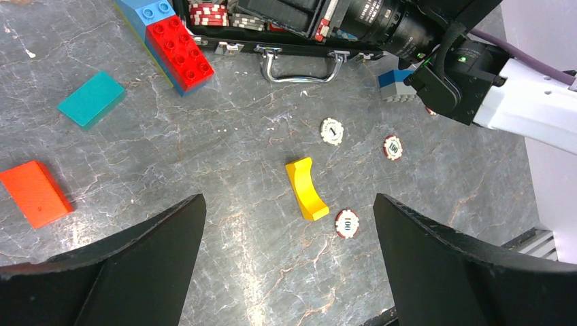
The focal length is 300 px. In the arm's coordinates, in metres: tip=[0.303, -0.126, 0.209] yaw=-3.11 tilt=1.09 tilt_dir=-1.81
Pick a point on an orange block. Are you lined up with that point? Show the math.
Orange block: pixel (28, 181)
Where the gripper would land, going straight down: (208, 204)
Gap right in the picture ≈ -0.149 m
Gap up in the picture ≈ 0.018 m
Picture right, in the arm's axes = (cos(yaw), sin(yaw)) = (cos(-3.11), sin(-3.11)) = (-1.000, -0.032)
Picture up, in the arm's axes = (-sin(yaw), cos(yaw)) = (0.032, -1.000)
Move = gap right × picture right + gap up × picture up = -0.149 × (-1.000, -0.032) + 0.018 × (0.032, -1.000) = (0.150, -0.013) m
Goal = tip + move = (0.303, -0.126) + (0.150, -0.013) = (0.453, -0.139) m
Length of the move = √(0.150² + (-0.013)²) = 0.151 m
Lined up (within 0.02 m)? 0.151 ≥ 0.02, so no
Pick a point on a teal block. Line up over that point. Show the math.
Teal block: pixel (99, 95)
Where the gripper would land, going straight down: (208, 204)
Gap right in the picture ≈ -0.107 m
Gap up in the picture ≈ 0.097 m
Picture right, in the arm's axes = (cos(yaw), sin(yaw)) = (cos(-3.11), sin(-3.11)) = (-1.000, -0.032)
Picture up, in the arm's axes = (-sin(yaw), cos(yaw)) = (0.032, -1.000)
Move = gap right × picture right + gap up × picture up = -0.107 × (-1.000, -0.032) + 0.097 × (0.032, -1.000) = (0.110, -0.094) m
Goal = tip + move = (0.303, -0.126) + (0.110, -0.094) = (0.413, -0.220) m
Length of the move = √(0.110² + (-0.094)²) = 0.145 m
Already lined up (within 0.02 m)? 0.145 ≥ 0.02, so no
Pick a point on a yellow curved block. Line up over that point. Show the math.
Yellow curved block: pixel (313, 207)
Where the gripper would land, going straight down: (208, 204)
Gap right in the picture ≈ 0.127 m
Gap up in the picture ≈ -0.004 m
Picture right, in the arm's axes = (cos(yaw), sin(yaw)) = (cos(-3.11), sin(-3.11)) = (-1.000, -0.032)
Picture up, in the arm's axes = (-sin(yaw), cos(yaw)) = (0.032, -1.000)
Move = gap right × picture right + gap up × picture up = 0.127 × (-1.000, -0.032) + (-0.004) × (0.032, -1.000) = (-0.127, 0.000) m
Goal = tip + move = (0.303, -0.126) + (-0.127, 0.000) = (0.176, -0.126) m
Length of the move = √((-0.127)² + 0.000²) = 0.127 m
Already lined up (within 0.02 m)? 0.127 ≥ 0.02, so no
